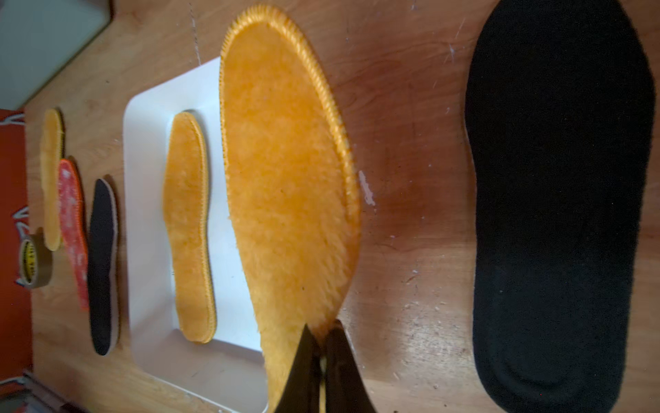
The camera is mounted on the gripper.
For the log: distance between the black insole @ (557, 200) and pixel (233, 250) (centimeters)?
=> About 25.5 cm apart.
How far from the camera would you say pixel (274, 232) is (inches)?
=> It's about 4.8 in away.
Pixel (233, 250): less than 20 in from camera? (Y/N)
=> Y.
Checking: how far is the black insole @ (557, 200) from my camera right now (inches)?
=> About 5.1 in.
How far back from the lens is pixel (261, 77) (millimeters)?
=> Around 108 mm.
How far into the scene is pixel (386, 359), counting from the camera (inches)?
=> 6.9 in.
